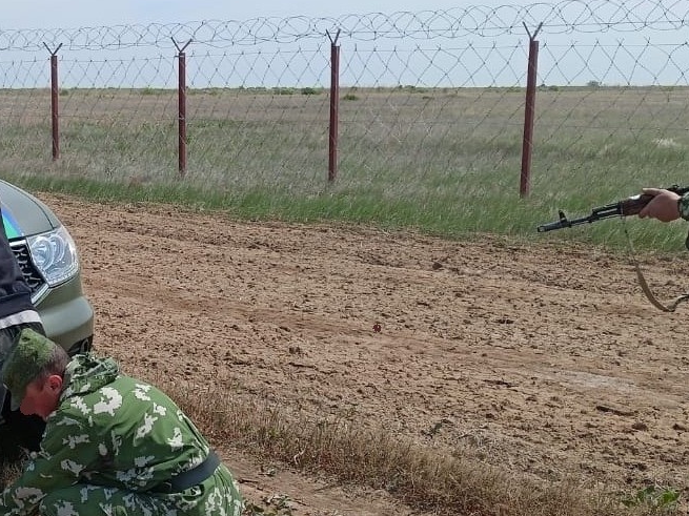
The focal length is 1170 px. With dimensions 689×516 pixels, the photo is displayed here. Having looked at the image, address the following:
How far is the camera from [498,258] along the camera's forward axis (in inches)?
417

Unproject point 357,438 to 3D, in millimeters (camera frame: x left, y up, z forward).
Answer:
(-59, -856, 5532)

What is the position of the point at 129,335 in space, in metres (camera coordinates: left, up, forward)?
(1.44, -0.52, 7.73)

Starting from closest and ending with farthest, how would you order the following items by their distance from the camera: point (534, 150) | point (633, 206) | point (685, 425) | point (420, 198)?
1. point (633, 206)
2. point (685, 425)
3. point (420, 198)
4. point (534, 150)

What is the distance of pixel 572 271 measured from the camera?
9971 millimetres

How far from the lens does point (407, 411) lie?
20.6 ft

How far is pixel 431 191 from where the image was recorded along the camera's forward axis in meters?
13.9

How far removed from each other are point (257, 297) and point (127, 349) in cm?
172

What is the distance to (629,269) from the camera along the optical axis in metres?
10.0

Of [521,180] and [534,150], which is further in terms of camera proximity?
[534,150]

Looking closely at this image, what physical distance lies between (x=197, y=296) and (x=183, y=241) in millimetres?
2554

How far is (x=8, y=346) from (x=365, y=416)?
8.45 ft

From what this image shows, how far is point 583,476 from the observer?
5.47 m

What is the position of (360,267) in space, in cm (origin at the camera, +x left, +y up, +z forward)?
(-13, -8, 1012)

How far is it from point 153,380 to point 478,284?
11.8 ft

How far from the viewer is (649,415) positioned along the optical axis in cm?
635

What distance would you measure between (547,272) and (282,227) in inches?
130

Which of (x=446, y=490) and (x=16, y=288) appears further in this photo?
(x=446, y=490)

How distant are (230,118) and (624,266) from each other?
29.1 meters

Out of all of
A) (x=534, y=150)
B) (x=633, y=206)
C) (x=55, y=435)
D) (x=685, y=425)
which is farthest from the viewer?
(x=534, y=150)

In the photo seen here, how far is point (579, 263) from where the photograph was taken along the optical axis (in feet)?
33.8

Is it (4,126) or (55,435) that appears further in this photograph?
(4,126)

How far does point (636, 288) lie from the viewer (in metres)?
9.32
